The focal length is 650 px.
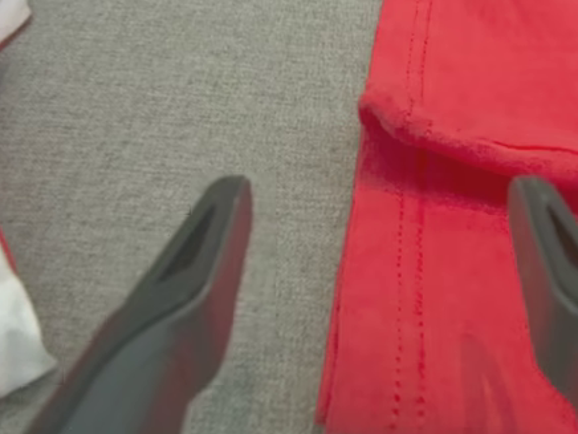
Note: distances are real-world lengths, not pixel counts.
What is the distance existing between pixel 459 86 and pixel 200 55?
0.267ft

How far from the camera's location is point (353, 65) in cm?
19.9

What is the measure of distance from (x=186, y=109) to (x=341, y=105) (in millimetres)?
44

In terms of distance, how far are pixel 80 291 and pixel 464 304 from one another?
0.084 metres

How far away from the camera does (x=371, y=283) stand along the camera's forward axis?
0.466 ft

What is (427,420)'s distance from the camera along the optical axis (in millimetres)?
124

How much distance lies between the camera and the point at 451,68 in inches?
7.12

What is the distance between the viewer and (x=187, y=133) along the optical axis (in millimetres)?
180

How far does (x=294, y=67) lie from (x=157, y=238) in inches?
2.86

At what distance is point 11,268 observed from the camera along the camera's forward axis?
13.1 centimetres

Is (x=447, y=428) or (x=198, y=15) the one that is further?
(x=198, y=15)

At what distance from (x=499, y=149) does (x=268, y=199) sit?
0.190 feet

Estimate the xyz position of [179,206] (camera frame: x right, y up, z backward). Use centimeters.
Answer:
(-2.6, 0.3, -16.4)

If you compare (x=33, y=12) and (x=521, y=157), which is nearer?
(x=521, y=157)

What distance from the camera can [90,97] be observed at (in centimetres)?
19.1

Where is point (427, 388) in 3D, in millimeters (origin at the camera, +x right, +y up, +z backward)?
(27, -33, -127)

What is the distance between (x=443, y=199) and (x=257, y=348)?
5.7 centimetres

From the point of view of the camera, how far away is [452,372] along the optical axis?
0.129 m

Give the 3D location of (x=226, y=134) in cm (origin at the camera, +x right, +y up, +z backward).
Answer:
(-1.7, 2.3, -18.0)

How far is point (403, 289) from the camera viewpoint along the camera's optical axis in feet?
0.462
